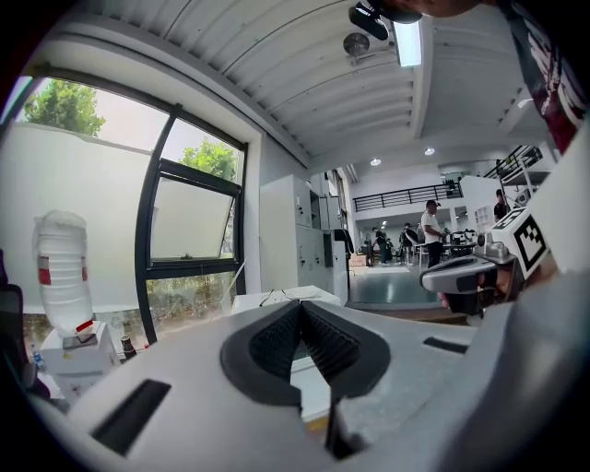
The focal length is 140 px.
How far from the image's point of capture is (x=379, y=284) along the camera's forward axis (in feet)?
8.947

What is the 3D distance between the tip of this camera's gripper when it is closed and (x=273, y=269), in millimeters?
1130

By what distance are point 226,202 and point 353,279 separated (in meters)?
3.342

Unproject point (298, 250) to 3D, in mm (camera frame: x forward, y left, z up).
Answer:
(1096, -7, -147)

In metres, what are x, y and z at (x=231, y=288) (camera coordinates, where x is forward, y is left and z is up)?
(1.420, 0.739, -0.635)

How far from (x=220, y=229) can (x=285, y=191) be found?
34.67 inches

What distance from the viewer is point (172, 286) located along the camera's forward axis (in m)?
0.893

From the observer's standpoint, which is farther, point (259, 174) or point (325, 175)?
point (325, 175)

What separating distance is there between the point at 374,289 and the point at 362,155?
2.482m

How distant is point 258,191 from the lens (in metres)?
1.369

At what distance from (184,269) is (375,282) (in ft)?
11.363

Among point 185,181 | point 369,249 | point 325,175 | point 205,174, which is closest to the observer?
point 185,181

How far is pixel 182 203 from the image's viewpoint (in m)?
1.045

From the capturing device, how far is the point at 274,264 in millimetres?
1185

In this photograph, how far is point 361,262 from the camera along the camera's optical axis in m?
4.924

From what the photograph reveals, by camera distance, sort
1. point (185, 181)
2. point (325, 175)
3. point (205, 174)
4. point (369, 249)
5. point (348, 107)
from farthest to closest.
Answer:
point (369, 249)
point (325, 175)
point (348, 107)
point (205, 174)
point (185, 181)

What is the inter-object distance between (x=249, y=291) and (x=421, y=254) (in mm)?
5164

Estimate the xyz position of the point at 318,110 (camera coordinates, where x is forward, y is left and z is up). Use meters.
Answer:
(1.421, -0.267, 1.549)

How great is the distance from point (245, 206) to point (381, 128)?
2.263 metres

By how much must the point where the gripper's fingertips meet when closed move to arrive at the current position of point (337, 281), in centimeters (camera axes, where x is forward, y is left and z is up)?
(166.5, -53.7, -61.9)

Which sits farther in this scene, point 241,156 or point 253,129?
point 241,156

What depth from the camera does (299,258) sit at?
1090 mm

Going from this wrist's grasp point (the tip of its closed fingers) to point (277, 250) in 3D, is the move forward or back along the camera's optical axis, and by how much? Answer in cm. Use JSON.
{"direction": "forward", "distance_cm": 106.4}

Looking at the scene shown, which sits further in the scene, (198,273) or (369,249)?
(369,249)

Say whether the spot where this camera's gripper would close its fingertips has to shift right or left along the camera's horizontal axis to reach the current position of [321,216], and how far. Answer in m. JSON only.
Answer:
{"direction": "right", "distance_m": 0.271}

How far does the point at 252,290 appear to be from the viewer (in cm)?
131.5

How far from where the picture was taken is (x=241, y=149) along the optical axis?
1576 millimetres
